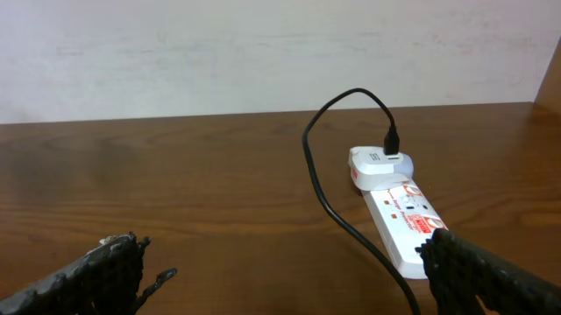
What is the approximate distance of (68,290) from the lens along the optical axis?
2.56 inches

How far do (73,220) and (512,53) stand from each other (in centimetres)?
80.7

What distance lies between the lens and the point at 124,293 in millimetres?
84

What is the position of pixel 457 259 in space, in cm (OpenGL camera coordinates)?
(5.0, -2.9, -7.9)

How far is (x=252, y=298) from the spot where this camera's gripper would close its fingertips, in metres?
0.184

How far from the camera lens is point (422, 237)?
27.3 centimetres

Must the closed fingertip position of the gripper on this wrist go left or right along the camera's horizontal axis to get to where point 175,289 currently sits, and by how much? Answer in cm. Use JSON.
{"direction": "left", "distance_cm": 9.6}

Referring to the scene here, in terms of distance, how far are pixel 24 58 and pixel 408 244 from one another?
72.0 centimetres

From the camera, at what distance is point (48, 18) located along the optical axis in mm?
507

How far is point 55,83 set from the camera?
56.6 cm

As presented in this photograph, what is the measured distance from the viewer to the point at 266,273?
10.81 inches

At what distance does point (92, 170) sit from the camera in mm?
447

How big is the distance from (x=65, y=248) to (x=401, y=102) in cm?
62.6

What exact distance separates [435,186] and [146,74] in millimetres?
544

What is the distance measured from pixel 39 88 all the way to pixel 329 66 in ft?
1.927

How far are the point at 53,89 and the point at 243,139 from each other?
41.4 cm

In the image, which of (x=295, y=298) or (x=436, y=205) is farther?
(x=436, y=205)

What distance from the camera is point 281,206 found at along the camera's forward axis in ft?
1.163

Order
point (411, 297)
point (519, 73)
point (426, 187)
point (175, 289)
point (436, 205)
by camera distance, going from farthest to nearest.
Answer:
point (519, 73), point (426, 187), point (436, 205), point (175, 289), point (411, 297)

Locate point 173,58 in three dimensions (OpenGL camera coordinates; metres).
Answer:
(-0.202, 0.190, -0.547)

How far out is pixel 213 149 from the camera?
1.586 ft

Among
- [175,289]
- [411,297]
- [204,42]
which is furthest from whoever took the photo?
[204,42]

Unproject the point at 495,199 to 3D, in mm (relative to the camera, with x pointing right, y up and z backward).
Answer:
(273, -55, -353)

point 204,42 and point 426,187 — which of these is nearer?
point 426,187

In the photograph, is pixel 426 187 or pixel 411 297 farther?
pixel 426 187

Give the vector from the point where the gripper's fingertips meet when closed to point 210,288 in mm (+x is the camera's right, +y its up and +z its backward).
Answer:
(-62, -89, -169)

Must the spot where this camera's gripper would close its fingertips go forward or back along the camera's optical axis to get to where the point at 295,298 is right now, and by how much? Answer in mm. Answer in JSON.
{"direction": "forward", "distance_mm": 156}
